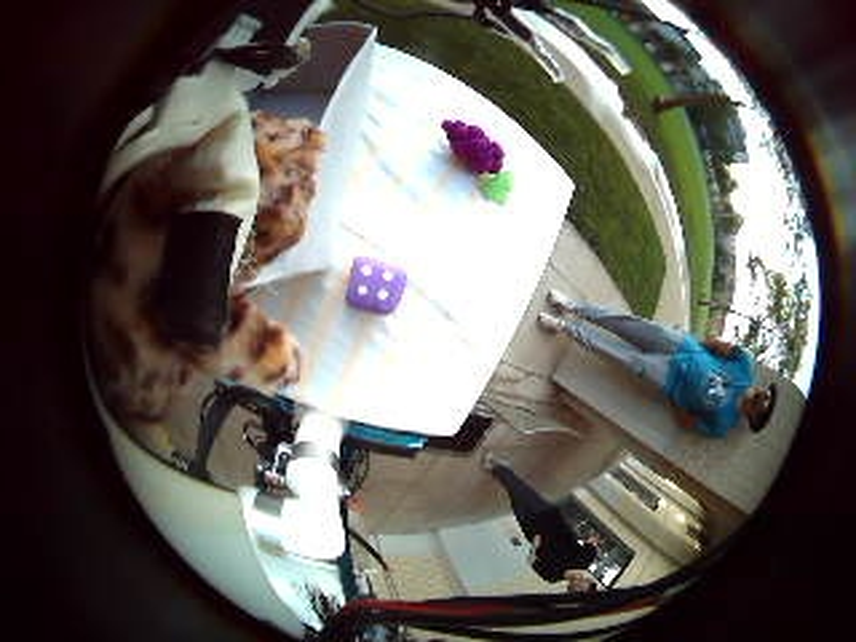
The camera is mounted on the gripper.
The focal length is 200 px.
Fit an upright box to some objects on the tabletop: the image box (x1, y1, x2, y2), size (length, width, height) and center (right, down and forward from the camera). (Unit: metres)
- purple grape bunch: [441, 120, 503, 174]; [0.119, 0.058, 0.059]; [0.066, -0.287, 0.259] m

